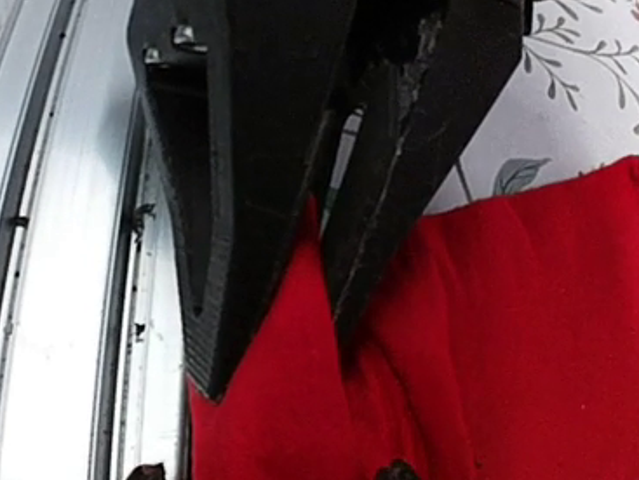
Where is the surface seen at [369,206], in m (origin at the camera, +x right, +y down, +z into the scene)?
(0.008, -0.005, 0.095)

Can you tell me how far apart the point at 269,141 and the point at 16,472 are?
87 mm

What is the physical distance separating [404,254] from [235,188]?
0.189 feet

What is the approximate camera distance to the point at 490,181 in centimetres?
15.9

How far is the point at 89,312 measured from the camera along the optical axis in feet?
0.405

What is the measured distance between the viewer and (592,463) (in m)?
0.126

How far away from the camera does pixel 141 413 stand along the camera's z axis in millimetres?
118

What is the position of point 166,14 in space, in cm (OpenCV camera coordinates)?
(-2.8, -4.1, 10.0)

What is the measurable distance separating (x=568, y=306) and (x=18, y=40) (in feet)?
0.541

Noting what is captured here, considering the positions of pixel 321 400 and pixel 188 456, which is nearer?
pixel 321 400

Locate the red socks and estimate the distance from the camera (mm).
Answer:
[575, 326], 138 mm

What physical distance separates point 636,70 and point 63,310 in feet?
0.672

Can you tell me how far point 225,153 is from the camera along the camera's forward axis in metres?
0.083

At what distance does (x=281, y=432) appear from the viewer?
0.091 meters

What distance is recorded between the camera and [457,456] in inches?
4.58

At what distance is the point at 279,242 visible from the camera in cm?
9.0

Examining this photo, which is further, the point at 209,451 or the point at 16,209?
the point at 16,209
